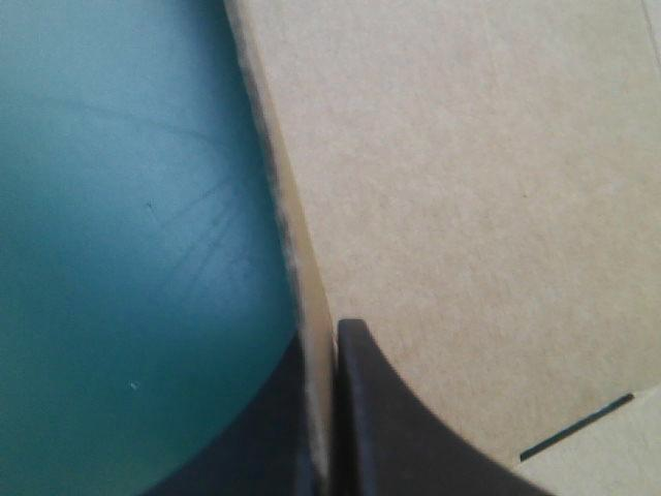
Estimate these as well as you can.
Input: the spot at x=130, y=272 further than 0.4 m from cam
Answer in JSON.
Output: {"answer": false}
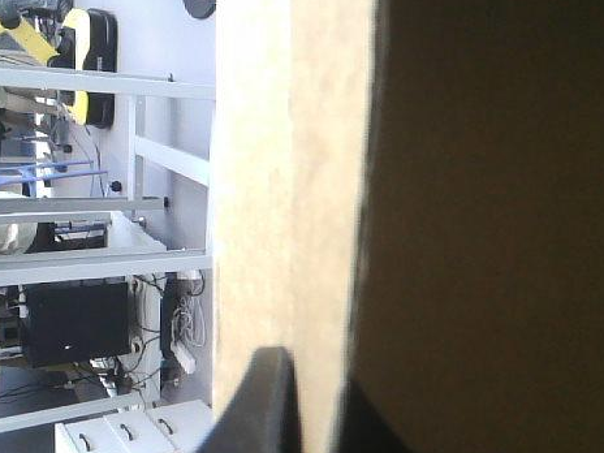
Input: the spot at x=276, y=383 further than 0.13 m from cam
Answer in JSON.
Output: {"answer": false}
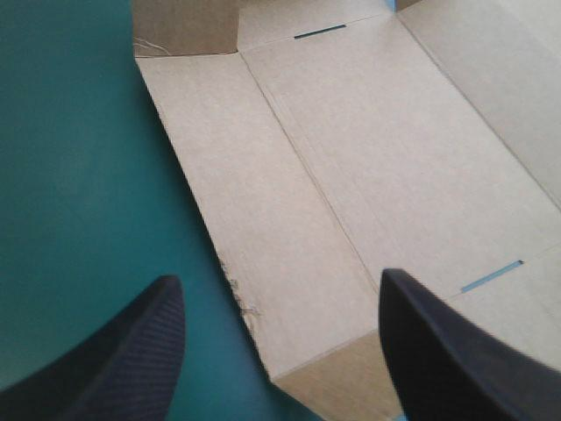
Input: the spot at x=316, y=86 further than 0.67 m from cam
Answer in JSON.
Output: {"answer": false}
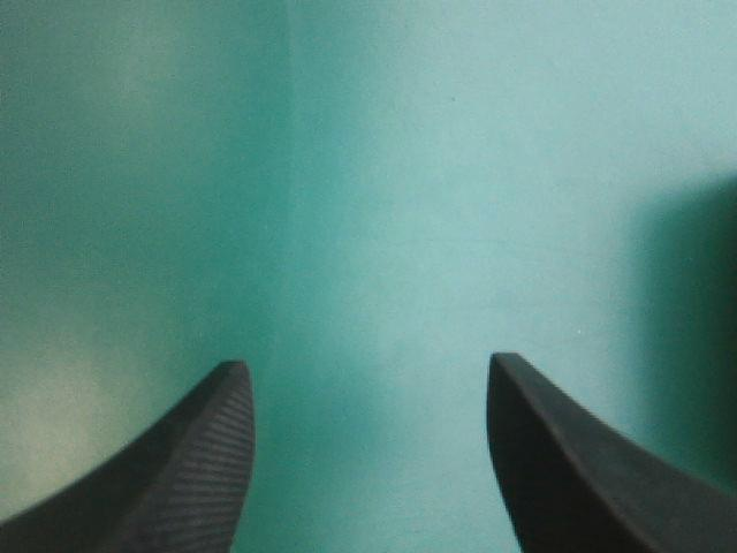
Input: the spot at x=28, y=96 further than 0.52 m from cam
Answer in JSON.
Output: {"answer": false}
